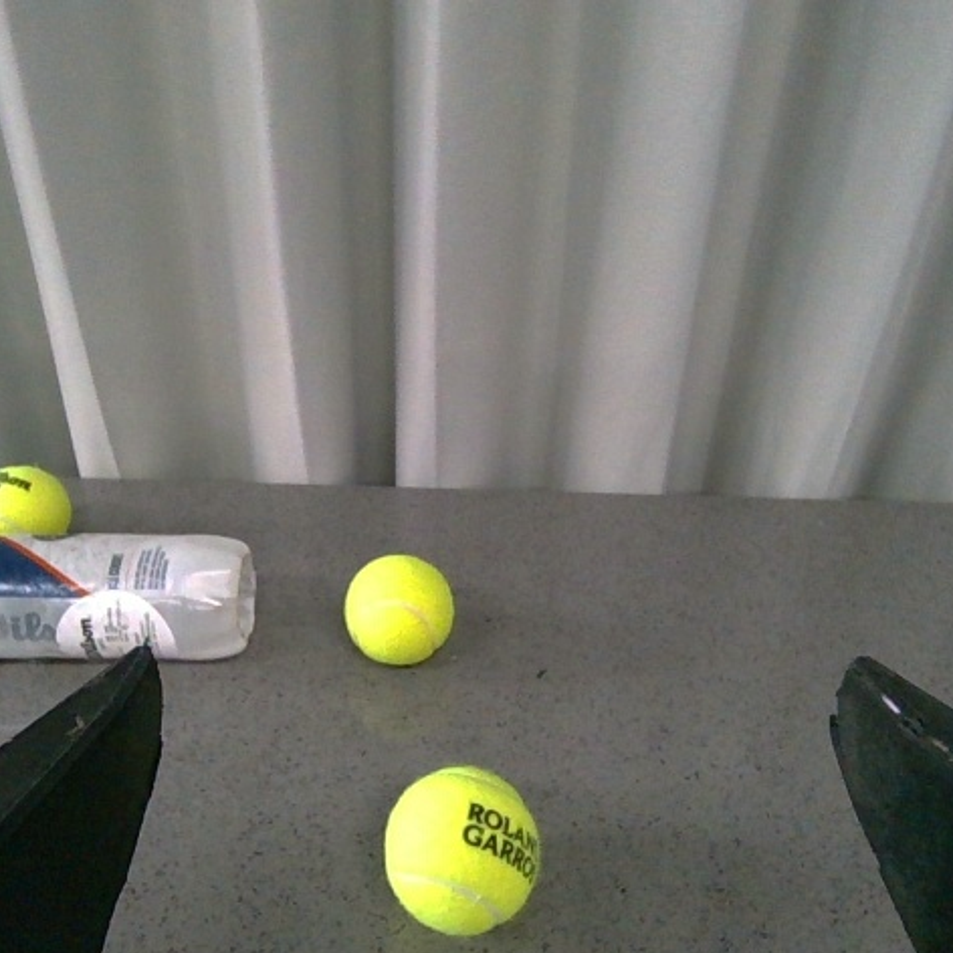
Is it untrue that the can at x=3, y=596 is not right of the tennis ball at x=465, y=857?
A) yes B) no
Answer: B) no
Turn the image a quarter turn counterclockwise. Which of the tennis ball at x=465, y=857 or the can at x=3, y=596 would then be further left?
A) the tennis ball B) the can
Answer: B) the can
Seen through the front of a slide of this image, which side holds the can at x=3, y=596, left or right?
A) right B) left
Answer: B) left
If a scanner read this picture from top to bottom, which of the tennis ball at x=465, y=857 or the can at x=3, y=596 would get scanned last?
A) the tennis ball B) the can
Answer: A) the tennis ball
